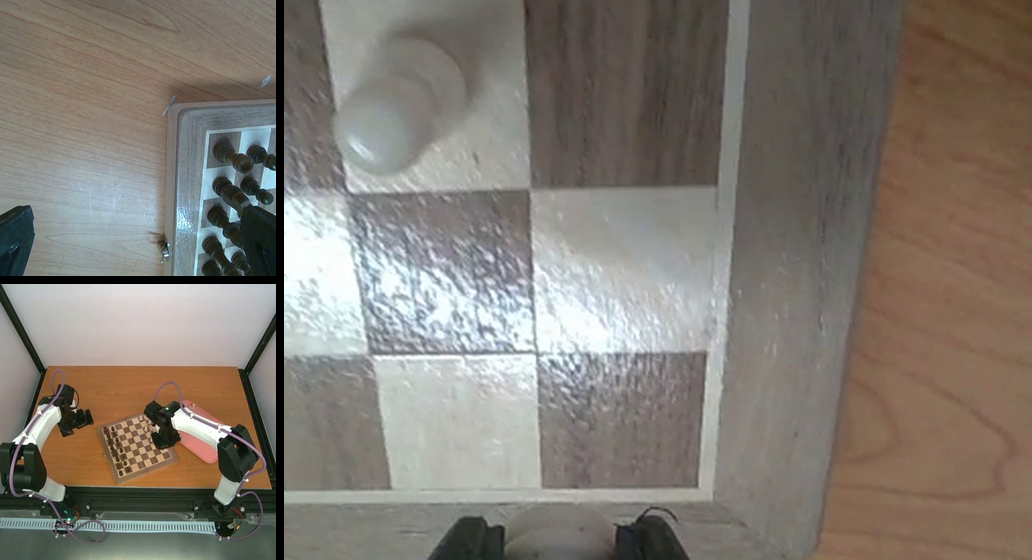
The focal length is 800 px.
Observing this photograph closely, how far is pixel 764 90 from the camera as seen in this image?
12.3cm

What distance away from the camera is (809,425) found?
15.2 cm

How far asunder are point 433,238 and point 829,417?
3.10 inches

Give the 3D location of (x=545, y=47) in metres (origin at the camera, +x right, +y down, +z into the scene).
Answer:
(-0.017, -0.034, 0.117)

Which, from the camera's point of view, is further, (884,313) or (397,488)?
(884,313)

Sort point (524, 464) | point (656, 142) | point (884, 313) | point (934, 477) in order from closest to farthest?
1. point (656, 142)
2. point (524, 464)
3. point (884, 313)
4. point (934, 477)

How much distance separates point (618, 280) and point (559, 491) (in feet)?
0.15

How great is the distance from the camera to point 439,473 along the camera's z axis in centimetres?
14.9

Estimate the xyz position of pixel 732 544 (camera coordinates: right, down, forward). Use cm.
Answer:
(1.5, 5.3, 16.3)

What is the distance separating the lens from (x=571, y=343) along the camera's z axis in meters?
0.14

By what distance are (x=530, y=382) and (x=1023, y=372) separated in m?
0.11

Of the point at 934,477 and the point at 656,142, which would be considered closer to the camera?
the point at 656,142

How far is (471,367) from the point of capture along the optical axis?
0.14 metres

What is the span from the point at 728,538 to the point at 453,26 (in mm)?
110

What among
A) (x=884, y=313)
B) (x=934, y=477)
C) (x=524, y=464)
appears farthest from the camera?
(x=934, y=477)

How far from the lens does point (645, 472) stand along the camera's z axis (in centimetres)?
15.3

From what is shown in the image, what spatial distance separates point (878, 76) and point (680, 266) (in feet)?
0.14

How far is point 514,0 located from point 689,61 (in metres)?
0.03

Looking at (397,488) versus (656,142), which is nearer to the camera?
(656,142)

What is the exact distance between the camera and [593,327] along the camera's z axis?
13.8 cm

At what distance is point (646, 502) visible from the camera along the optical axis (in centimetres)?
15.6

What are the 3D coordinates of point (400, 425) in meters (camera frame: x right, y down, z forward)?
(-0.048, 0.027, 0.144)

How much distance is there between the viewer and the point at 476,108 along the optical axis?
120 mm
